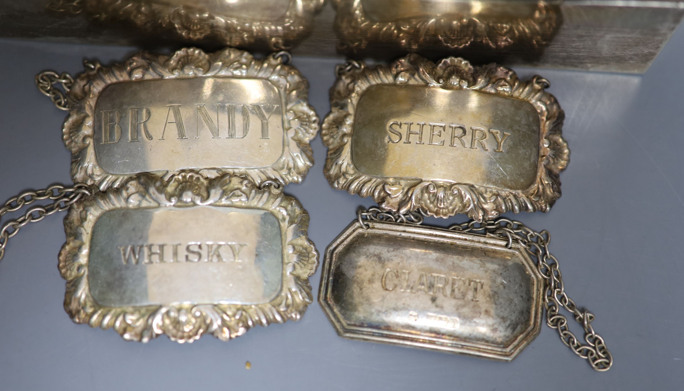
What is the length of the engraved label reading whisky near (186,257) at its widest or tallest, whichever is longer?
The overall length of the engraved label reading whisky near (186,257) works out to 5.5 centimetres.
